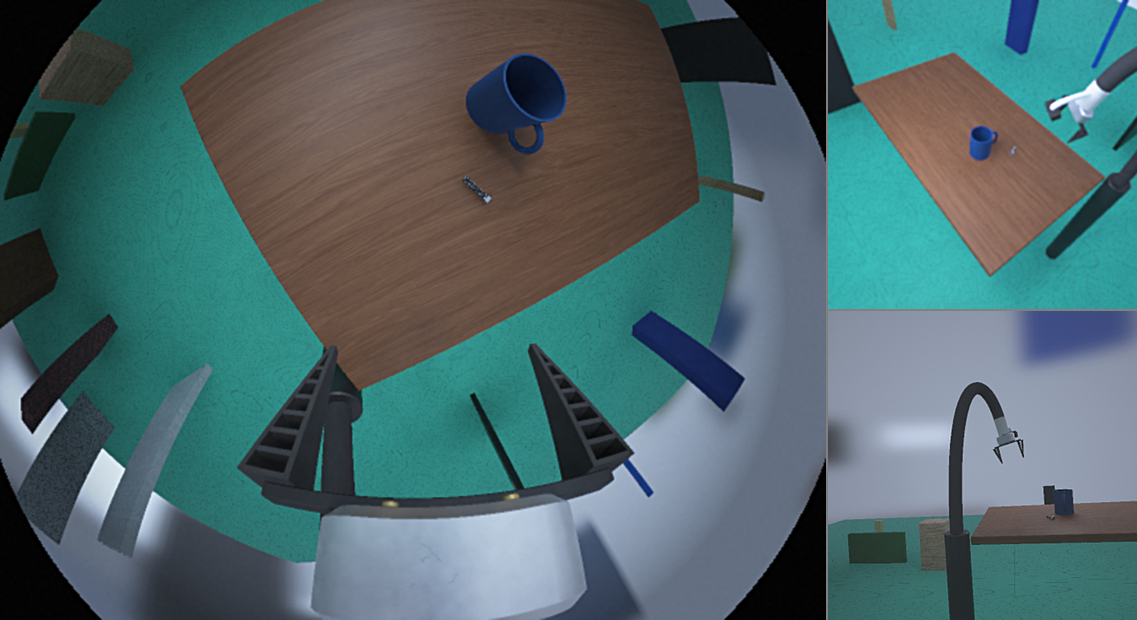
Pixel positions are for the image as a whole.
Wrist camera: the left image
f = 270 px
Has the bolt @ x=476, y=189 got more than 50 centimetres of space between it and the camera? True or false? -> false
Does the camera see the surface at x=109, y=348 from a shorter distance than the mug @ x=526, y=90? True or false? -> false
